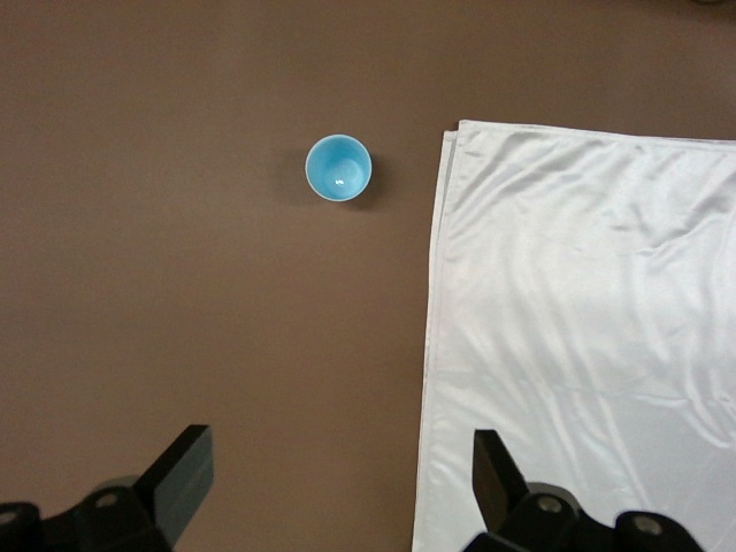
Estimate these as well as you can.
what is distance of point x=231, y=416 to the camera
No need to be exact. From where the picture was taken, point x=231, y=416 is about 63 cm away.
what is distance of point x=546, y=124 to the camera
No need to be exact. From where the picture was taken, point x=546, y=124 is about 59 cm away.
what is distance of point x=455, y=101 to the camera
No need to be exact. From where the picture was taken, point x=455, y=101 is about 59 cm away.
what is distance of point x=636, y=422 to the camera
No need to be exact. From where the picture was taken, point x=636, y=422 is about 62 cm away.
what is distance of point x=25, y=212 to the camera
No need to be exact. From where the picture was taken, point x=25, y=212 is about 61 cm away.
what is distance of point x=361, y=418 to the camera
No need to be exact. From where the picture was taken, point x=361, y=418 is about 63 cm away.
